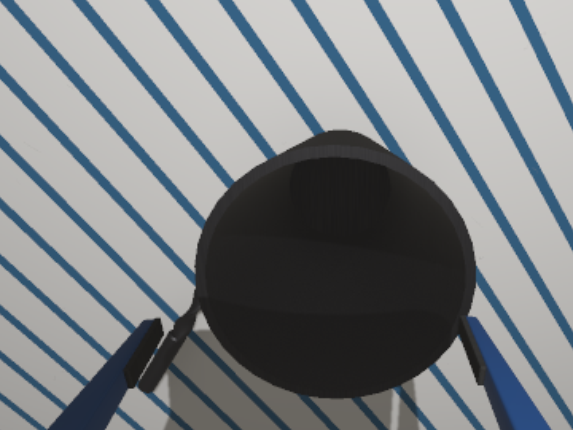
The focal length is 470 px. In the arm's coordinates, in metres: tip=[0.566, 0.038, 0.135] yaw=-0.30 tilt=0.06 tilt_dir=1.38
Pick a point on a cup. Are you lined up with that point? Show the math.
Cup: pixel (335, 269)
Going straight down, the gripper lands at: (325, 211)
Gap right in the image ~ 0.004 m
Gap up in the image ~ -0.017 m
Image right, in the arm's axes = (cos(yaw), sin(yaw)) = (cos(-0.30), sin(-0.30)) = (0.955, -0.296)
Image up, in the arm's axes = (-sin(yaw), cos(yaw)) = (0.296, 0.955)
Move = gap right * image right + gap up * image up = 0.004 * (0.955, -0.296) + (-0.017) * (0.296, 0.955) = (-0.001, -0.017) m
New position = tip + move = (0.566, 0.038) + (-0.001, -0.017) = (0.565, 0.021) m
Length of the move = sqrt((-0.001)**2 + (-0.017)**2) = 0.017 m
Lined up (within 0.02 m)? 0.017 < 0.02, so yes
